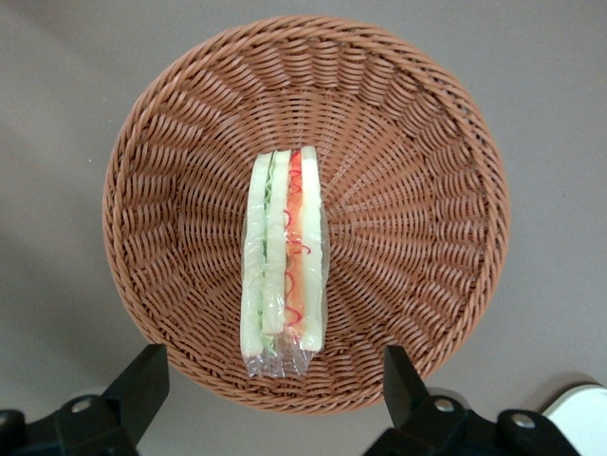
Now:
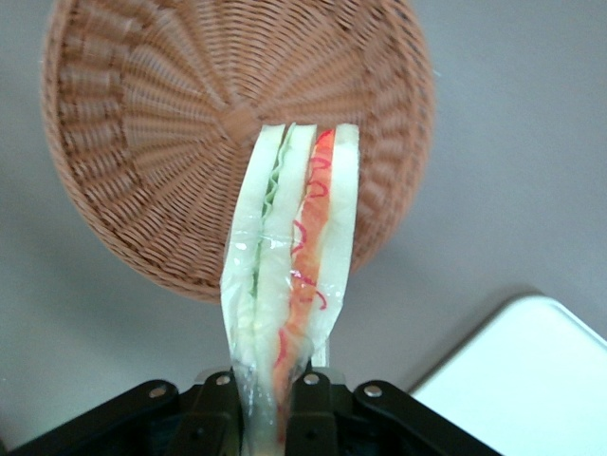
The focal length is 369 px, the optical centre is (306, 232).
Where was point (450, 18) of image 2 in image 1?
[507, 127]
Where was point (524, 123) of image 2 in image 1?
[577, 222]
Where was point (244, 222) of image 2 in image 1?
moved
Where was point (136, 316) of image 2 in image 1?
[176, 415]
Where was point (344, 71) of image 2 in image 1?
[409, 177]
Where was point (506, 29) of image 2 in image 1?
[560, 138]
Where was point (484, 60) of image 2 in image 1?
[539, 165]
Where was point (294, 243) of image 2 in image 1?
moved
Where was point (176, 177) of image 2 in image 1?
[232, 277]
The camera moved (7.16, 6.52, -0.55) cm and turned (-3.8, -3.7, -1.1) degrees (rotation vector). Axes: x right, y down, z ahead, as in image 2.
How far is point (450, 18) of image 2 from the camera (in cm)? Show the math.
In image 1: (507, 127)
Lens distortion: small
Corrected for the turn = (507, 127) rotated by (3.8, 3.7, 1.1) degrees = (546, 100)
Parallax in x = 546 - 450 = 96 px
Pixels from centre = 546 - 306 = 240 px
Depth = (focal length * move right - pixels from centre * move ahead) / parallax = (369 * 7.16 - 240 * (-0.55)) / 96 = (2642.04 - (-132)) / 96 = 2774.04 / 96 = 28.9 cm
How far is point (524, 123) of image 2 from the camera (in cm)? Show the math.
In image 1: (577, 222)
Lens distortion: small
Corrected for the turn = (577, 222) rotated by (3.8, 3.7, 1.1) degrees = (617, 202)
Parallax in x = 617 - 524 = 93 px
Pixels from centre = 617 - 306 = 311 px
Depth = (focal length * move right - pixels from centre * move ahead) / parallax = (369 * 7.16 - 311 * (-0.55)) / 93 = (2642.04 - (-171.05)) / 93 = 2813.09 / 93 = 30.2 cm
